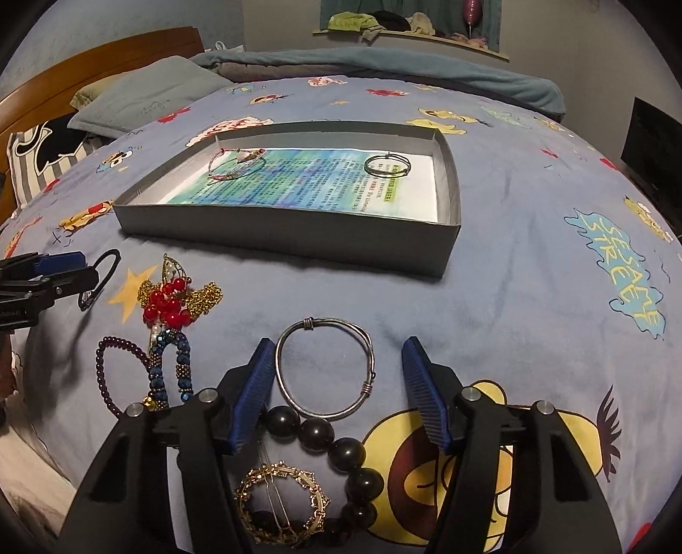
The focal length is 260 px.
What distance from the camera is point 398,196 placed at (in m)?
0.202

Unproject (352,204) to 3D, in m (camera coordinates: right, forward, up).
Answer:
(0.009, 0.199, 0.056)

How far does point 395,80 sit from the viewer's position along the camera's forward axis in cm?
85.3

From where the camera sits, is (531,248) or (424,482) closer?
(424,482)

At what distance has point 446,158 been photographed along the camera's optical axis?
0.193 metres

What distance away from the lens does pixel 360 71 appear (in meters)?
0.885

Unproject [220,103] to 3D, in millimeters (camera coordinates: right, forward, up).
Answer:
(-368, 625, 539)

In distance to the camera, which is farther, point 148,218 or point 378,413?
point 148,218

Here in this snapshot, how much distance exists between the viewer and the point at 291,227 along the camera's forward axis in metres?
0.142

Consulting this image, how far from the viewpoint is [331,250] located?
14.7cm

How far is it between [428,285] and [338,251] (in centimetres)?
5.3

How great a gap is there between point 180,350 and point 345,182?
0.186 meters

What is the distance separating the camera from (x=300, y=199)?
20.9 centimetres

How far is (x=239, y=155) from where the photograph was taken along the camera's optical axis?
0.989 feet

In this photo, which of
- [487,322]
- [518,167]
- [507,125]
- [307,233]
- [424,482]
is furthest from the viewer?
[507,125]

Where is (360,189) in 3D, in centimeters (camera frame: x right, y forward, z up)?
(1.6, 21.4, 7.3)

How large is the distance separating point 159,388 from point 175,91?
1.116m

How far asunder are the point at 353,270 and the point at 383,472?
4.08 inches

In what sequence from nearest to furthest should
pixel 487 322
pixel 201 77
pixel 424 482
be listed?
pixel 424 482, pixel 487 322, pixel 201 77

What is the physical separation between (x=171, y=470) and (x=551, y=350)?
20.7 centimetres

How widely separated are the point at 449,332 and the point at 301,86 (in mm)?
901

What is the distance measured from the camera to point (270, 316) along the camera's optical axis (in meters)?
0.132

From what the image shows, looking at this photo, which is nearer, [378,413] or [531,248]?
[378,413]
